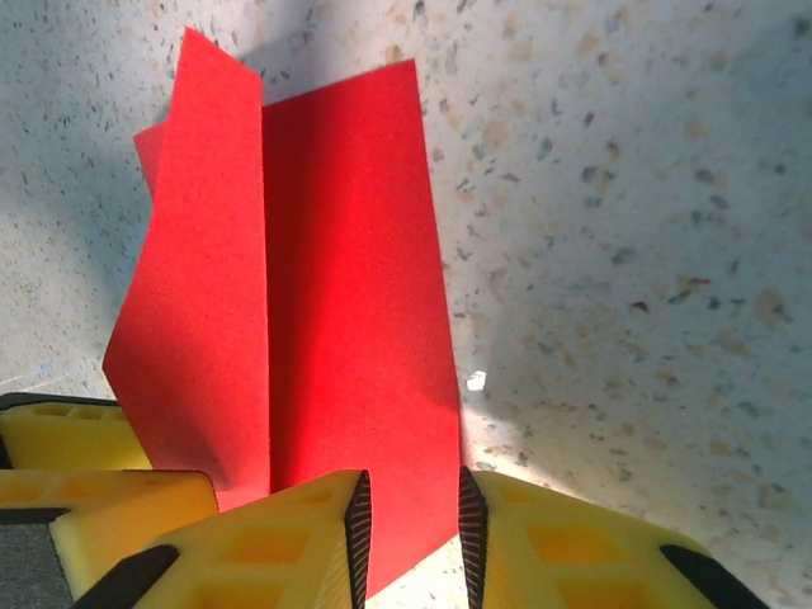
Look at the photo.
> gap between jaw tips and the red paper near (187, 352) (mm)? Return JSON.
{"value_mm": 75}
